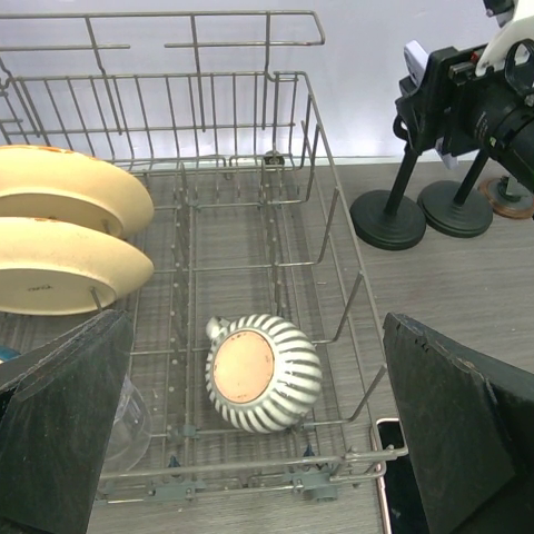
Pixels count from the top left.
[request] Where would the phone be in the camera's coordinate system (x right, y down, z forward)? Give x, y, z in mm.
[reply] (125, 216, 404)
